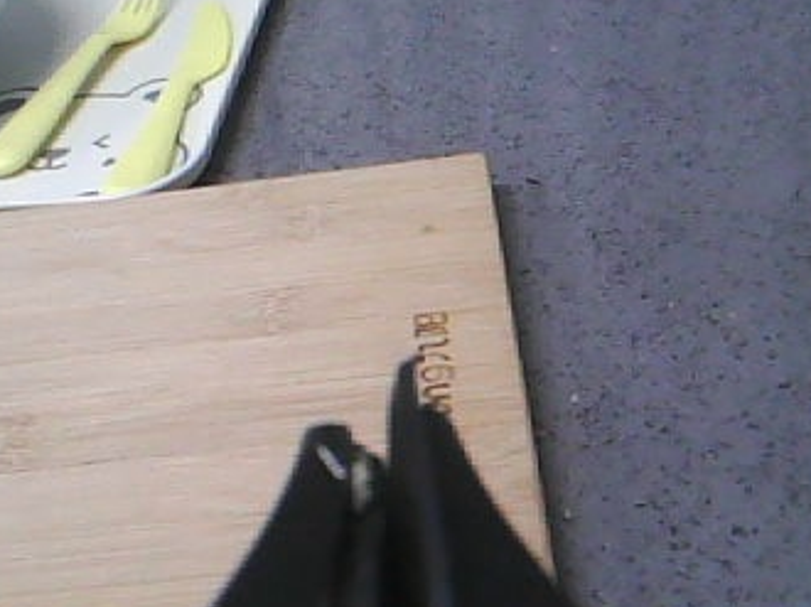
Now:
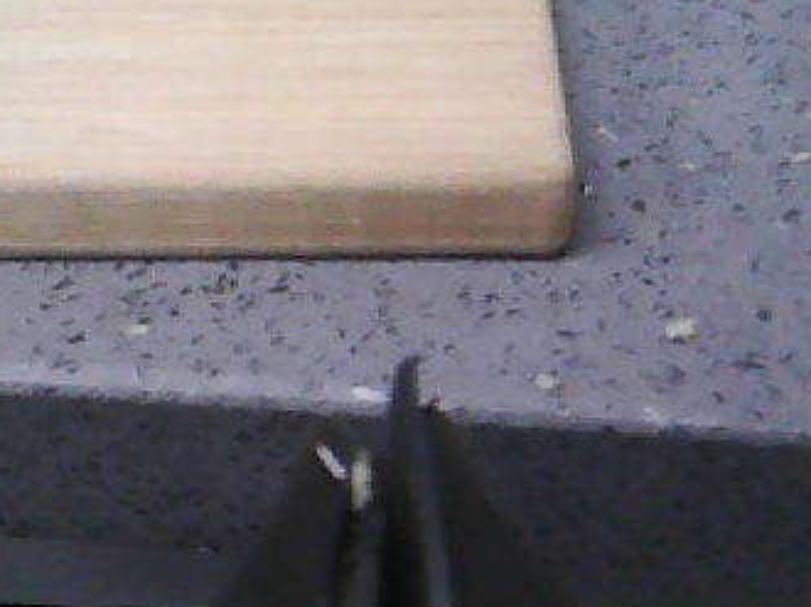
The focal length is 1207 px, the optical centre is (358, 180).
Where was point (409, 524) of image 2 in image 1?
on the gripper
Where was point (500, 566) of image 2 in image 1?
on the gripper
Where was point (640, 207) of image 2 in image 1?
out of view
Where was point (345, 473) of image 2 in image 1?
on the gripper
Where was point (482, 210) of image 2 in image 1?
out of view
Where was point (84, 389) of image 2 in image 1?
out of view
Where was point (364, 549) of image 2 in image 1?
on the gripper
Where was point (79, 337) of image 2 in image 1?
out of view
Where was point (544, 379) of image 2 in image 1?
out of view
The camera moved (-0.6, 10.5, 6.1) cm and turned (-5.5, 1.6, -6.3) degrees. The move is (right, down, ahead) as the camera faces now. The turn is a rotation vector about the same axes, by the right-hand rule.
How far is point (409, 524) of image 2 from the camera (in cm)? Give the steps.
Match in image 1: it moves with the camera, so can't triangulate
Estimated depth ~ 9.3 cm
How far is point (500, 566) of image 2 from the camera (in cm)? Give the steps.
Match in image 1: it moves with the camera, so can't triangulate
Estimated depth ~ 8.6 cm
